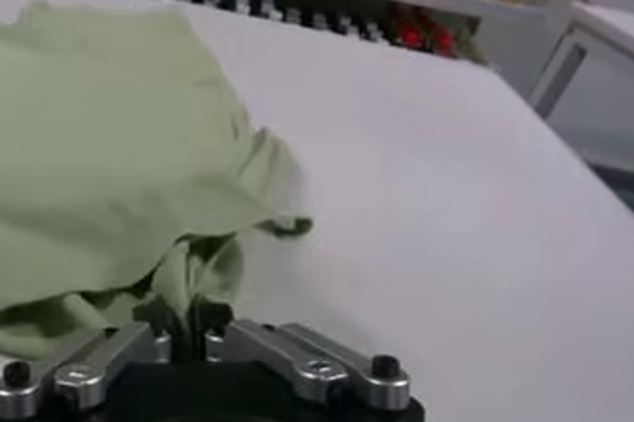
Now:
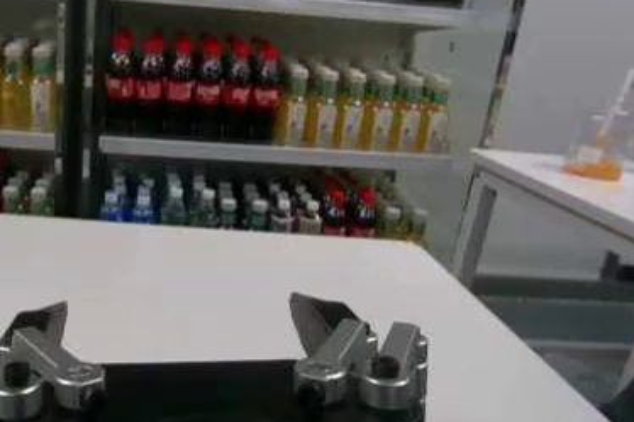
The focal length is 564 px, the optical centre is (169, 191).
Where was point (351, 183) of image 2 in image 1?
[428, 28]
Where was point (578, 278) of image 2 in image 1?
out of view
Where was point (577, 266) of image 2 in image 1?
out of view
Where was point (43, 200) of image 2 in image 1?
hidden
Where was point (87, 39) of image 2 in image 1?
out of view
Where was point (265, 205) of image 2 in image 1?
hidden
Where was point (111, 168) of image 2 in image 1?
out of view
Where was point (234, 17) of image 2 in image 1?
out of view
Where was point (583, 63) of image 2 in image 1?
out of view
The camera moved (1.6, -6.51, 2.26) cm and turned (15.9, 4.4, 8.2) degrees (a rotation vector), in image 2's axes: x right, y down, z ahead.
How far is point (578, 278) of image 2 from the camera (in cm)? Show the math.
Same point in image 1: out of view, so can't triangulate
Depth: about 225.8 cm
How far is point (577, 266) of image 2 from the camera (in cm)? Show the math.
Same point in image 1: out of view, so can't triangulate
Depth: about 224.8 cm
